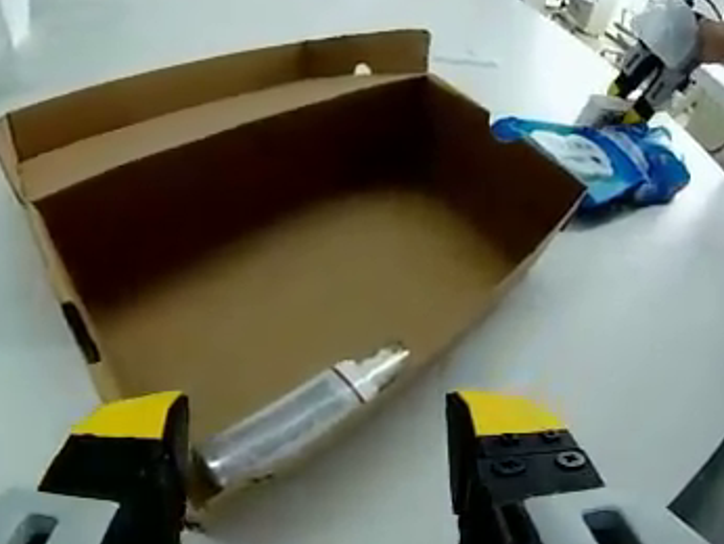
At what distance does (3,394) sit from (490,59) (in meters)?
0.708

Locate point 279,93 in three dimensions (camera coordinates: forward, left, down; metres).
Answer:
(0.322, 0.064, -0.140)

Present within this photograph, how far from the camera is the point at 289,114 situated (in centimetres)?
24.3

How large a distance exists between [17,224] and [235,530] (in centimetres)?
24.8

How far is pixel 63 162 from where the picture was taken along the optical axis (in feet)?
0.713

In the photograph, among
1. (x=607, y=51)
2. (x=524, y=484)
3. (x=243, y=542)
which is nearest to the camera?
(x=524, y=484)

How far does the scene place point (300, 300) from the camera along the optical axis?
269mm

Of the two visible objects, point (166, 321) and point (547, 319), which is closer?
point (166, 321)

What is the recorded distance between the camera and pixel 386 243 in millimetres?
313

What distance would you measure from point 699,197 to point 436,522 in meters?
0.608

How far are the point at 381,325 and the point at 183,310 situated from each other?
0.120m

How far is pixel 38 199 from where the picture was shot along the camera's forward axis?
0.158 metres

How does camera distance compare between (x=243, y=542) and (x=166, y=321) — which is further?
(x=166, y=321)

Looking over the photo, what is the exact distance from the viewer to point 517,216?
31.4 cm

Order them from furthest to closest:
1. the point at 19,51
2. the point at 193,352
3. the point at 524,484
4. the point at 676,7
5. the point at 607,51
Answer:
the point at 607,51 > the point at 19,51 > the point at 676,7 > the point at 193,352 > the point at 524,484

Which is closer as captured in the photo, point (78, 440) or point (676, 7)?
point (78, 440)

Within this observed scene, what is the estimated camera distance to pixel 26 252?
0.234 metres

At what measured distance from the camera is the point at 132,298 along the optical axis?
238 mm

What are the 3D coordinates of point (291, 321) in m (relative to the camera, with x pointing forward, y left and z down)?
(0.259, 0.041, 0.030)

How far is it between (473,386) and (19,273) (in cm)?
29.9

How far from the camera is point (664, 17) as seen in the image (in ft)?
1.087

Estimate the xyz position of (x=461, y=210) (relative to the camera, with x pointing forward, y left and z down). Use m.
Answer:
(0.346, -0.080, -0.048)

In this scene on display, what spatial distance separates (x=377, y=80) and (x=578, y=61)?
2.218ft
